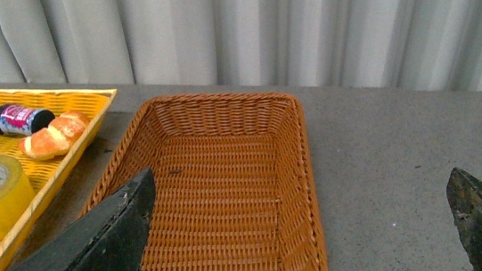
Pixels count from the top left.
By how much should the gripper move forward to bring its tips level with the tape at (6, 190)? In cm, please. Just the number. 20.5
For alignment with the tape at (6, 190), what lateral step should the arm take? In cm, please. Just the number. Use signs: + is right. -29.2
